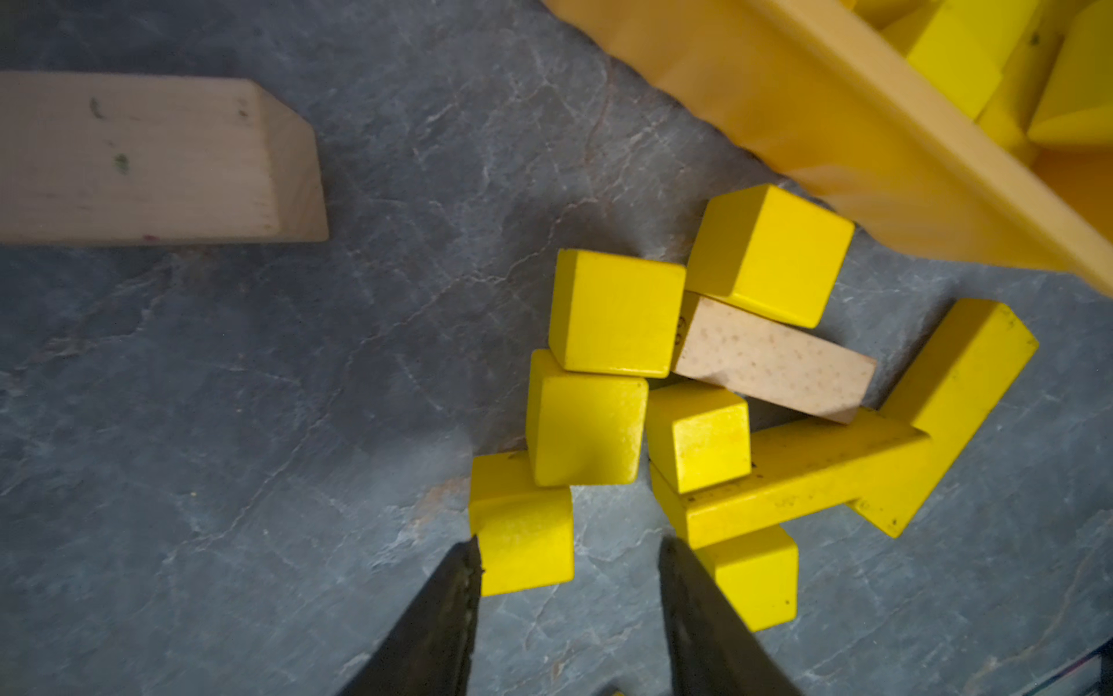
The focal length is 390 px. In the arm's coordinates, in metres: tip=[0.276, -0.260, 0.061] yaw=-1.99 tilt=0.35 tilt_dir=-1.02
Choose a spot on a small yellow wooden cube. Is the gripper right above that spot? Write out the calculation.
Small yellow wooden cube: pixel (522, 529)
Spot straight below the gripper: (549, 519)
Offset right in the image ≈ -0.008 m
Offset up in the image ≈ -0.002 m
Image right, in the arm's axes = (cos(yaw), sin(yaw)) = (cos(-1.99), sin(-1.99)) = (-0.407, -0.913)
Image up, in the arm's axes = (-sin(yaw), cos(yaw)) = (0.913, -0.407)
Move = offset right × image right + offset up × image up = -0.008 × (-0.407, -0.913) + (-0.002) × (0.913, -0.407) = (0.001, 0.008) m
New position = tip + move = (0.276, -0.260) + (0.001, 0.008) = (0.277, -0.252) m
Distance to move = √(0.001² + 0.008²) = 0.008 m
Lined up (within 0.02 m)? 0.008 < 0.02, so yes
